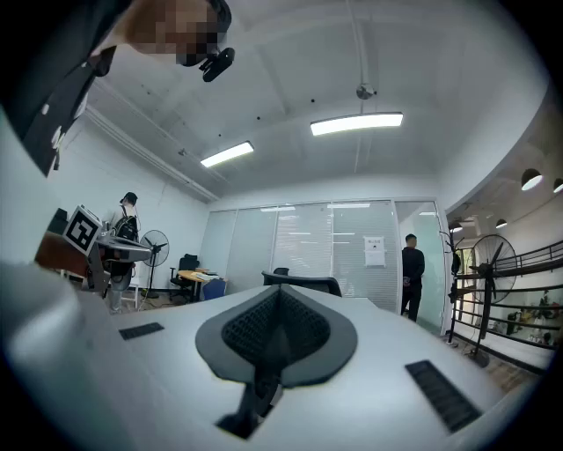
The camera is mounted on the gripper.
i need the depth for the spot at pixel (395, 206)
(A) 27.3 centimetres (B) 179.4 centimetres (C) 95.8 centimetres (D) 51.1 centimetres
(B) 179.4 centimetres
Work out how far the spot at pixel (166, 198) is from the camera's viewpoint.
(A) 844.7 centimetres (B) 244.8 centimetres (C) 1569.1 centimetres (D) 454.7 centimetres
(B) 244.8 centimetres
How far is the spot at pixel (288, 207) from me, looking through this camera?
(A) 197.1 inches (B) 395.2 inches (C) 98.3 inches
(C) 98.3 inches
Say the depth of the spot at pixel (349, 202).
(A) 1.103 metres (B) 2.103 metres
(B) 2.103 metres
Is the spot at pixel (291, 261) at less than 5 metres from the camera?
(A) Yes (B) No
(A) Yes
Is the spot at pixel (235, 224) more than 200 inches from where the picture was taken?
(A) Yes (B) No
(B) No
